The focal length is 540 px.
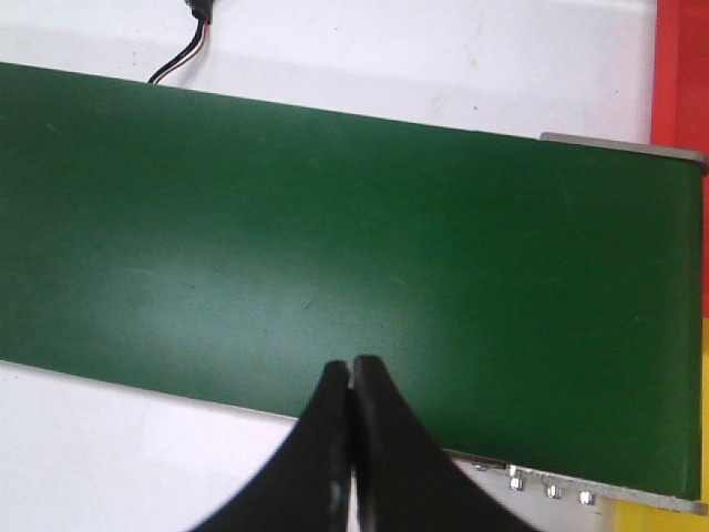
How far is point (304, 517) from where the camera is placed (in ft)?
0.206

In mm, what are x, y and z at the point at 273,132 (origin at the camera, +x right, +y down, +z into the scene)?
(-39, -60, 272)

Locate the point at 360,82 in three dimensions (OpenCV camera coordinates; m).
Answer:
(0.006, -0.113, 0.363)

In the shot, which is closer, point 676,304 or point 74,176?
point 676,304

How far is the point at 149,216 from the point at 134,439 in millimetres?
126

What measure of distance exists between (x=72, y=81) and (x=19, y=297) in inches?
4.51

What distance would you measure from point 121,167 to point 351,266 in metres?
0.125

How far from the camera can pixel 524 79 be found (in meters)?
0.358

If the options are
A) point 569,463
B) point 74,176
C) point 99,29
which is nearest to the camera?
point 569,463

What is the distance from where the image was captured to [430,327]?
9.46 inches

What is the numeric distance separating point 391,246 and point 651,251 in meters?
0.116

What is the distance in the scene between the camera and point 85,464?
0.296 metres

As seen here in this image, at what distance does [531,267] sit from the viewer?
0.247 meters

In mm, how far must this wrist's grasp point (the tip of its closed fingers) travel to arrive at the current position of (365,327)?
125

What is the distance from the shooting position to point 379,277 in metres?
0.248

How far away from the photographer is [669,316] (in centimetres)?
23.8

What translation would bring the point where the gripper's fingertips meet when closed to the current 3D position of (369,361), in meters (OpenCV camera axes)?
(0.001, -0.010, -0.004)

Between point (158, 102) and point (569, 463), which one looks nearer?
point (569, 463)

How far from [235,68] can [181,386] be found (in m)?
0.227

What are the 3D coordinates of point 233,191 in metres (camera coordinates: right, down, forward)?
(-0.057, -0.030, 0.264)

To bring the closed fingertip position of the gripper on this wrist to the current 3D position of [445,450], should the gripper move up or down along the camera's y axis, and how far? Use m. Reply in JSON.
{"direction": "down", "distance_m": 0.049}

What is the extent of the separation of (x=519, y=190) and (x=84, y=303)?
0.207 m

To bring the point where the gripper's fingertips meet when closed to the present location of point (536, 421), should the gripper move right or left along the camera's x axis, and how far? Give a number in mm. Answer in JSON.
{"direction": "right", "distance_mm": 73}

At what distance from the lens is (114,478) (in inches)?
11.55

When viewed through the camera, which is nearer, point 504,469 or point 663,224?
point 504,469

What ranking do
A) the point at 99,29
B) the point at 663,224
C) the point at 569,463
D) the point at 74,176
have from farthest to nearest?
1. the point at 99,29
2. the point at 74,176
3. the point at 663,224
4. the point at 569,463

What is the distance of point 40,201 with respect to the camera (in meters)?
0.267
